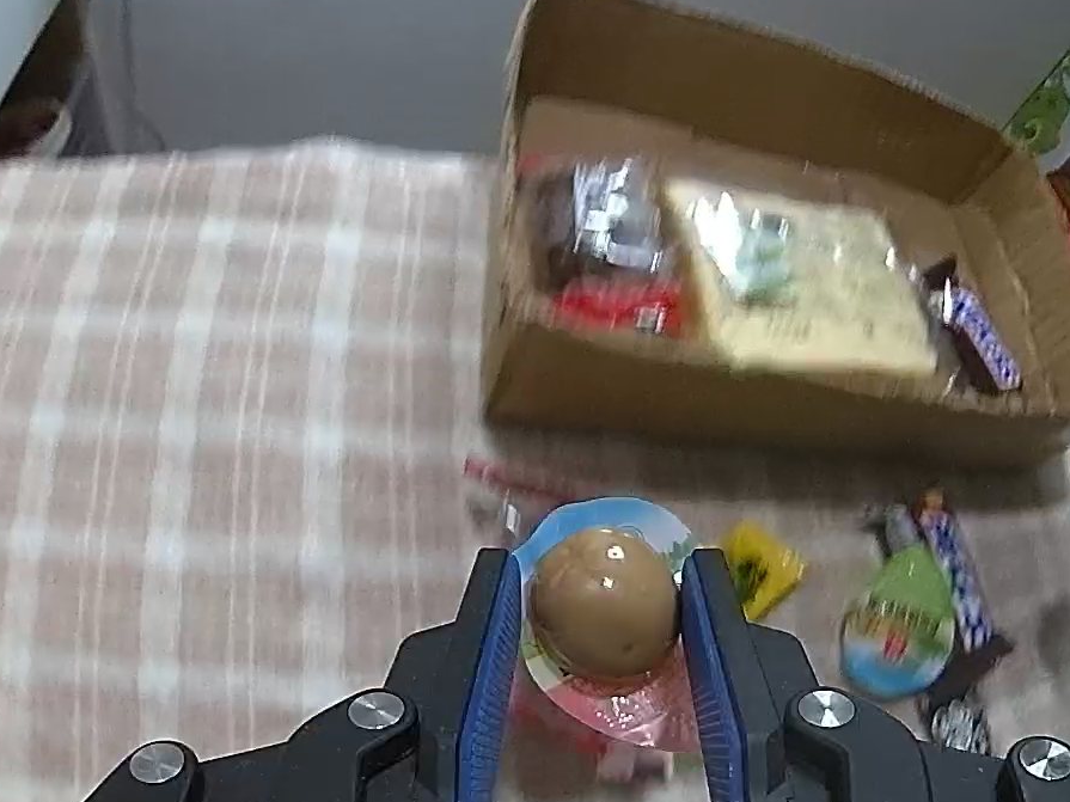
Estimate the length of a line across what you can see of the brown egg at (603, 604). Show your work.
Actual size ≈ 2.6 cm
Edge pixels: (603, 527), (603, 678)
Size in the image = 678 − 527 = 151 px
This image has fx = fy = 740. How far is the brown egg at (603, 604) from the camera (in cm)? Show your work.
Distance = focal length × actual size / size in the image = 740 × 2.6 / 151 = 12.7 cm
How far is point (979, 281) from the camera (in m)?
0.343
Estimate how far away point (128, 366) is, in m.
0.206
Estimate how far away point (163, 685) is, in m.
0.167
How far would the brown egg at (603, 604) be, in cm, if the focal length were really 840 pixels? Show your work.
Distance = focal length × actual size / size in the image = 840 × 2.6 / 151 = 14.5 cm
